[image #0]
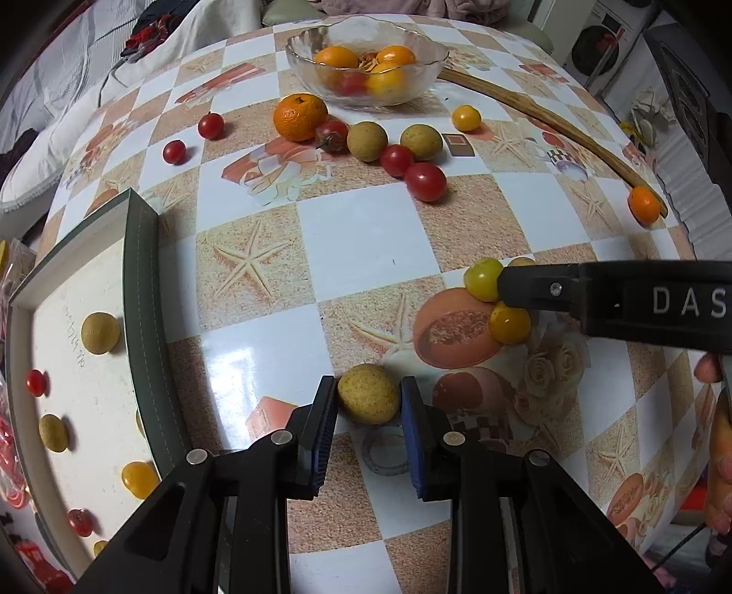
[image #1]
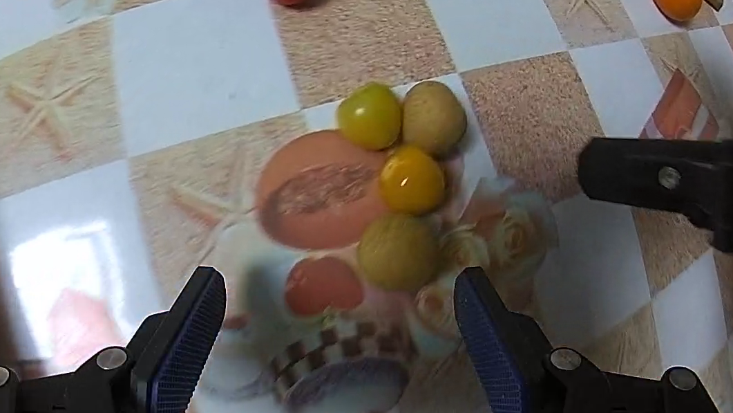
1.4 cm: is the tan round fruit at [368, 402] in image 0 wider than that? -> yep
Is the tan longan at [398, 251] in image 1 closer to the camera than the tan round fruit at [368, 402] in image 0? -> nope
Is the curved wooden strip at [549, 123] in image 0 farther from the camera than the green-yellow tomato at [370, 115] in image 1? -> yep
